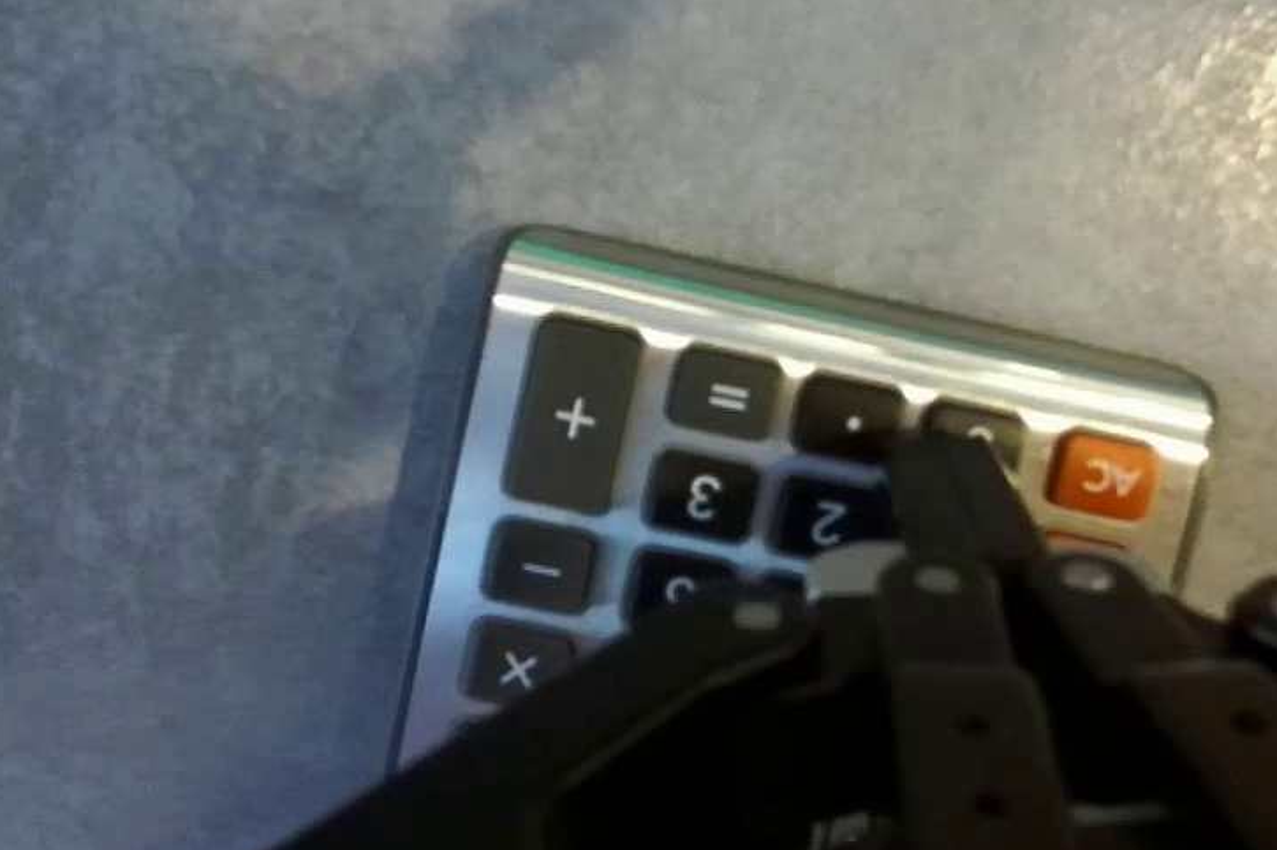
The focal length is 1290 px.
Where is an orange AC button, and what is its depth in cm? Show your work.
Position in the image: (1101, 477)
Edges: (1049, 464), (1158, 486)
Size in the image = √((1158 − 1049)² + (486 − 464)²) = 111 px
Real size ≈ 1.6 cm
Depth = focal length × real size / size in the image = 1290 × 1.6 / 111 = 18.6 cm
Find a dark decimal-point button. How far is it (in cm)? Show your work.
Position in the image: (851, 417)
Edges: (797, 408), (897, 427)
Size in the image = √((897 − 797)² + (427 − 408)²) = 102 px
Real size ≈ 1.4 cm
Depth = focal length × real size / size in the image = 1290 × 1.4 / 102 = 17.7 cm
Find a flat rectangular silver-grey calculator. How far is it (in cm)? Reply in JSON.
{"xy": [767, 461], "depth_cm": 17.5}
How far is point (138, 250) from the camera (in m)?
0.178
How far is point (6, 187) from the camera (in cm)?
17.6
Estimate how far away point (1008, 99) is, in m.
0.181
